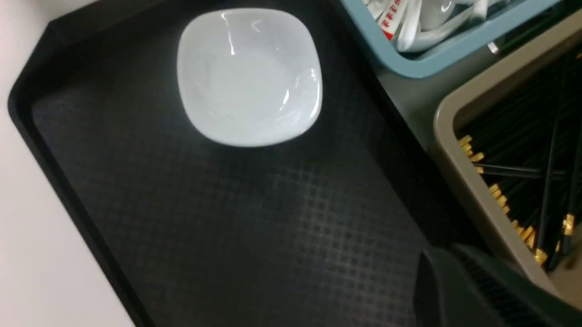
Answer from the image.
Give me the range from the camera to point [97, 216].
36.0 cm
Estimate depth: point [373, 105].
41.0 cm
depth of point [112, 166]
36.8 cm
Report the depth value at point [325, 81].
40.9 cm
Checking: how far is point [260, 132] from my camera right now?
37.2 cm
